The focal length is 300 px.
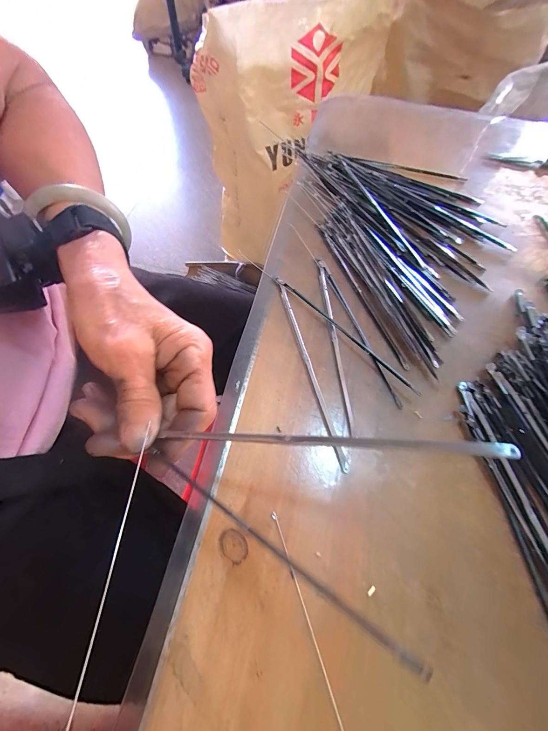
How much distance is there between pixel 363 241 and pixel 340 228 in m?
0.029

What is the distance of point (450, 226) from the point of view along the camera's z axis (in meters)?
0.333

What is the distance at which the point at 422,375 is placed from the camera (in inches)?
9.90

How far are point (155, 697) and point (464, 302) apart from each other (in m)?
0.374

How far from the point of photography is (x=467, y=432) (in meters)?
0.229

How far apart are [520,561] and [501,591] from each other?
0.081 ft

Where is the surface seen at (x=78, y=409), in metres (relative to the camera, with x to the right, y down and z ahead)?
(-0.117, 0.027, 0.175)

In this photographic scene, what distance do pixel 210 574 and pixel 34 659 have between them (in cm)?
19.4

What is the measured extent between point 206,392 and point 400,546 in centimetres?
16.5

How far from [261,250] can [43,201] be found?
823 millimetres

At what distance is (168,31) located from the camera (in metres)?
1.739

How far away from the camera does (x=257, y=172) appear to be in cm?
76.8

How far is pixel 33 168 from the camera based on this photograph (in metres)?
0.219

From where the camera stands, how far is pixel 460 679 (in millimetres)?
165

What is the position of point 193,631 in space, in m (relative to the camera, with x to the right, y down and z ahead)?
(-0.047, 0.156, 0.170)

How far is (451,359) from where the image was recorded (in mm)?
264

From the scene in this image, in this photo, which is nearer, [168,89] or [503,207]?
[503,207]

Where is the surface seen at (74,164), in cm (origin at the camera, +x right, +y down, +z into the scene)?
(-15.1, -15.1, 22.4)

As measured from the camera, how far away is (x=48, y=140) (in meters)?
0.218

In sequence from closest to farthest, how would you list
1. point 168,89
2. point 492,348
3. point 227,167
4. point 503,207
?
point 492,348
point 503,207
point 227,167
point 168,89

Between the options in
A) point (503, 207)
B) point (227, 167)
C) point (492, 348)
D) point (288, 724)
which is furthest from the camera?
point (227, 167)

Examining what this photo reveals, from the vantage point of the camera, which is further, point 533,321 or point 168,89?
point 168,89

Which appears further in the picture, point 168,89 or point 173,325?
point 168,89
